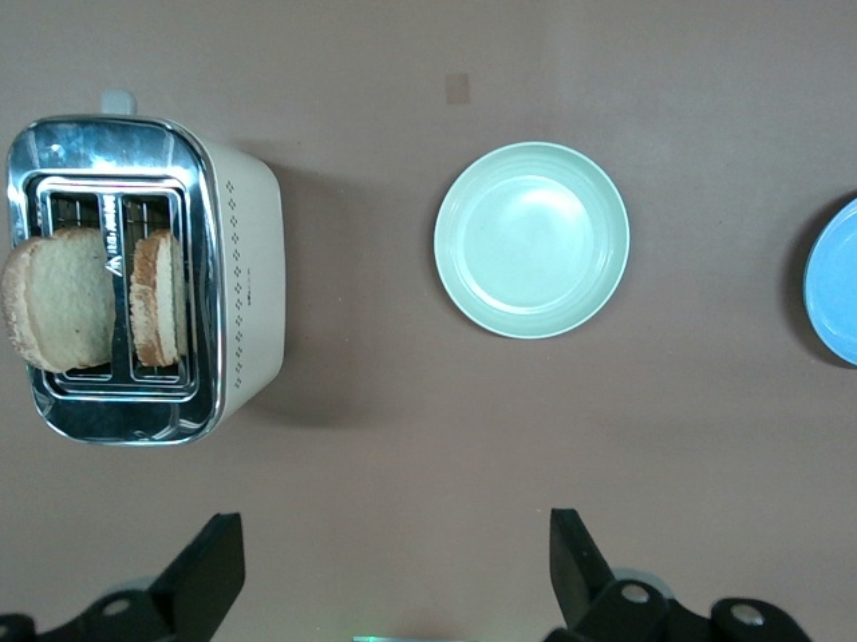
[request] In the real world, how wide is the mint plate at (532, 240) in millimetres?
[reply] 201 millimeters.
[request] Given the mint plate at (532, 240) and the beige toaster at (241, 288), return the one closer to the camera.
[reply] The beige toaster.
